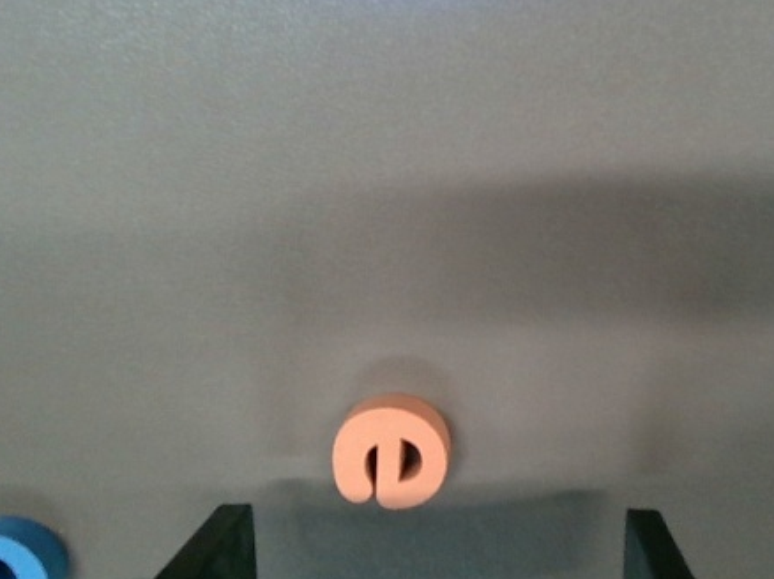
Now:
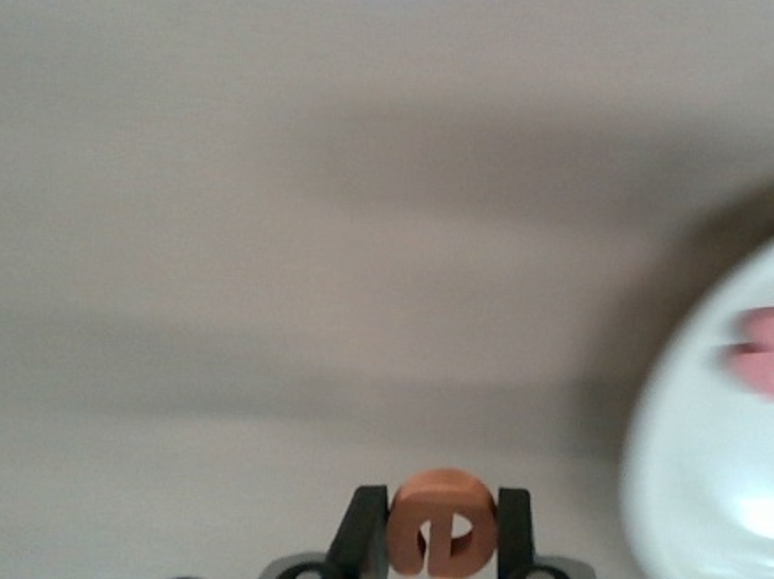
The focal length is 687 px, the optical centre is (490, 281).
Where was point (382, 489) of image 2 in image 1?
on the gripper
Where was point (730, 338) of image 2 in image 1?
out of view
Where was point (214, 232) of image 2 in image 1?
[761, 10]
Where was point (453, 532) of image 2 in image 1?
moved
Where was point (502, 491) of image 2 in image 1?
on the gripper
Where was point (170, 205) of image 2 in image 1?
out of view
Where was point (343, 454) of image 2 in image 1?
out of view
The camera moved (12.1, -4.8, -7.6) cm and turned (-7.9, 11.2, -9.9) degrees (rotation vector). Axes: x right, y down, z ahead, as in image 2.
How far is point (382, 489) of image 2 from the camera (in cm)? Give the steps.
In image 1: it moves with the camera, so can't triangulate
Depth by eye: about 15.5 cm
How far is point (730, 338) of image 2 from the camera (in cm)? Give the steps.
In image 1: out of view, so can't triangulate
Depth by eye: about 23.4 cm
